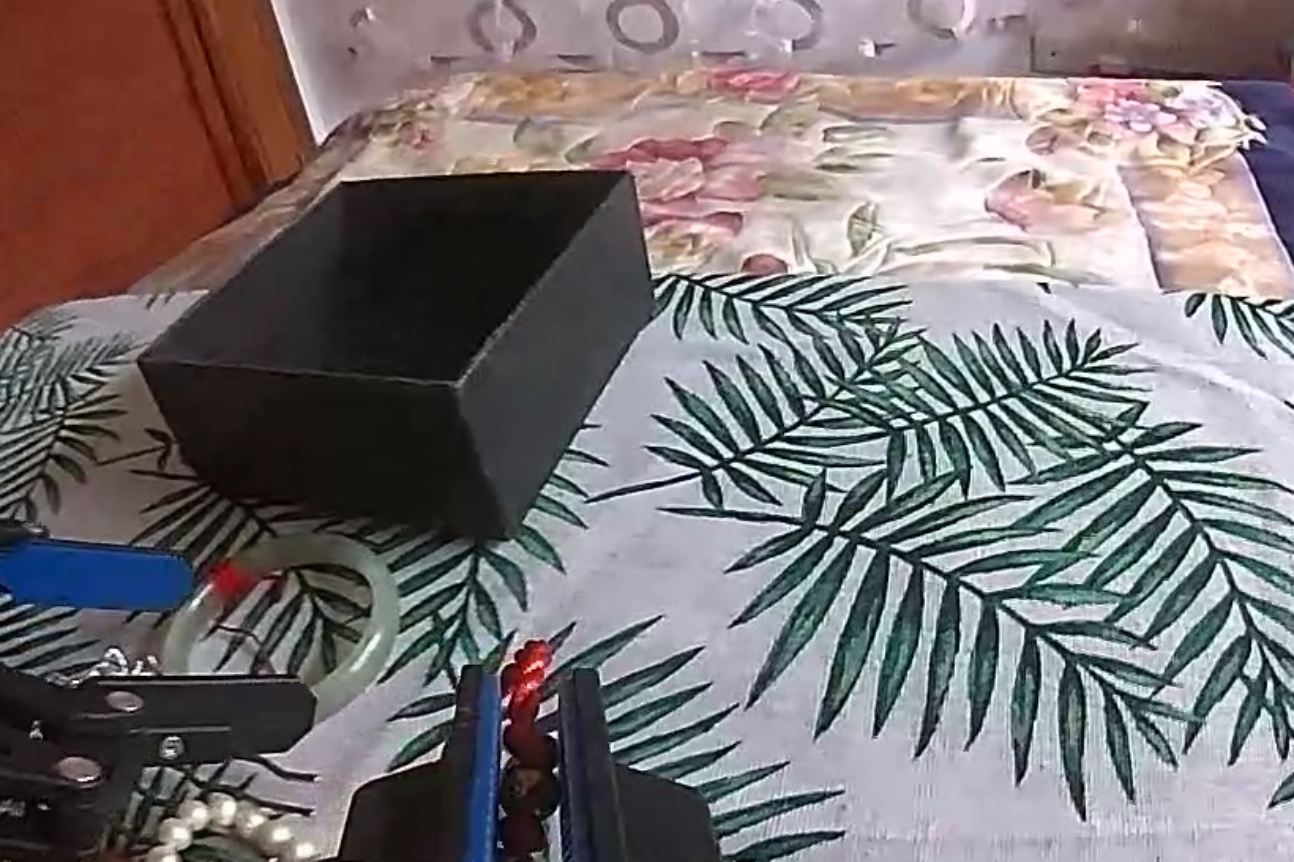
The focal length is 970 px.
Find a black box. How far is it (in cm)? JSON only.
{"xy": [441, 332], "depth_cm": 37.4}
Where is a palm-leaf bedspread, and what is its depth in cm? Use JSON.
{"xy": [1116, 632], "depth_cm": 19.9}
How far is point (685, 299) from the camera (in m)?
0.357
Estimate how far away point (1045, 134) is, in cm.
103.4
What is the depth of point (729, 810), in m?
0.194
